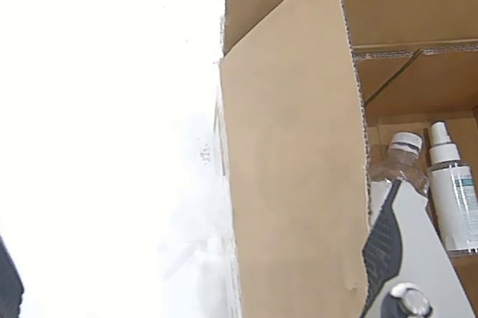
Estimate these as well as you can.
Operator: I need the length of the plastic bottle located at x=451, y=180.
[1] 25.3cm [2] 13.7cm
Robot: 2
